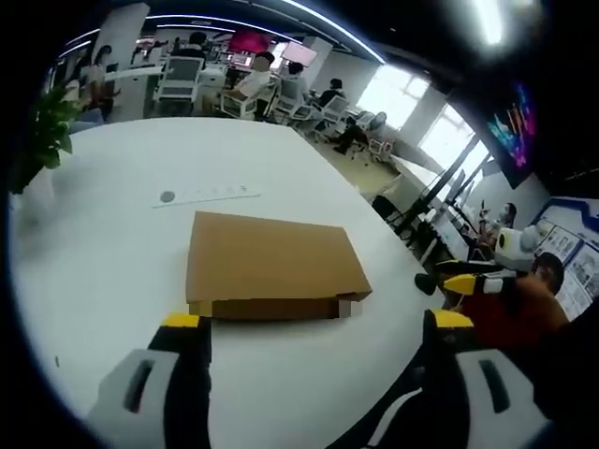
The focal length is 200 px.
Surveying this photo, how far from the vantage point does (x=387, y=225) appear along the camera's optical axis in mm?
727

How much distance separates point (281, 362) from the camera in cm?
26.6

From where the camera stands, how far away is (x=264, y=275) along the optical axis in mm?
267

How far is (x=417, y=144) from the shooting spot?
4.162 meters

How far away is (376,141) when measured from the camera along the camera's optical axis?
11.864 ft

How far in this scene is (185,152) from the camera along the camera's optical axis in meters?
0.508

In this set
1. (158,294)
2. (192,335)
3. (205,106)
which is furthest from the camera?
(205,106)

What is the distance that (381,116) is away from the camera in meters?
3.202

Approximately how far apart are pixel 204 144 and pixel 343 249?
23.25 inches

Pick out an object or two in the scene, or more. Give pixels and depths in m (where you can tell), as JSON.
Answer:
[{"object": "thin white strip", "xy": [206, 196], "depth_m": 0.434}, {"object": "closed brown cardboard shoe box", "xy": [271, 267], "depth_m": 0.282}, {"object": "white table", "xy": [103, 271]}, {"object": "plant", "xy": [43, 131]}]

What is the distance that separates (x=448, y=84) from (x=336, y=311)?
227.24 inches

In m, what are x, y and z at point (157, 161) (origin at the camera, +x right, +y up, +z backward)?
(-0.459, 0.198, -0.428)

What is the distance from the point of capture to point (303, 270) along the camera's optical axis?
302 mm

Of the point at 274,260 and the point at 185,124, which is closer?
the point at 274,260

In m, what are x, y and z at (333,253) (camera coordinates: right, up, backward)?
(0.038, -0.047, -0.356)

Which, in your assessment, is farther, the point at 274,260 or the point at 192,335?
the point at 274,260

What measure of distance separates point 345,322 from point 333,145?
4.082m

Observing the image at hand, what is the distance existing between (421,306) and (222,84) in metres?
3.133
